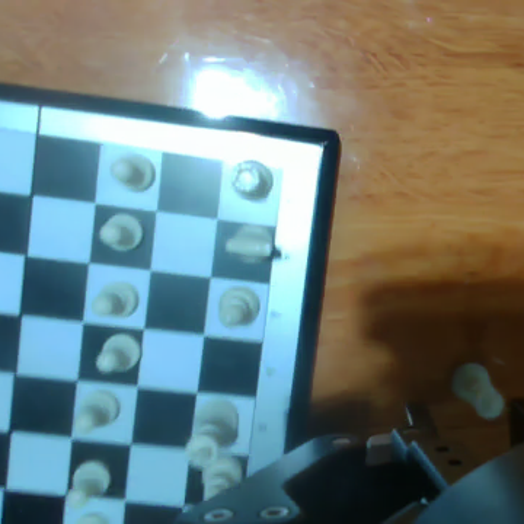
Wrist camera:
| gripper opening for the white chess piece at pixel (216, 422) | 1.7 centimeters |
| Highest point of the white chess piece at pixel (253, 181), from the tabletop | 3.5 centimeters |
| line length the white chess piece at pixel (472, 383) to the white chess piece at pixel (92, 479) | 15.4 centimeters |
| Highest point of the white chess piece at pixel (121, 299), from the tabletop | 2.3 centimeters |
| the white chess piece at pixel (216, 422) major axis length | 2.6 centimeters |
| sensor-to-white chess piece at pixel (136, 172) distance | 24.1 centimeters |
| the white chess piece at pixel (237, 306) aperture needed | 1.5 centimeters |
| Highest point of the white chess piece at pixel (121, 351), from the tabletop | 3.4 centimeters |
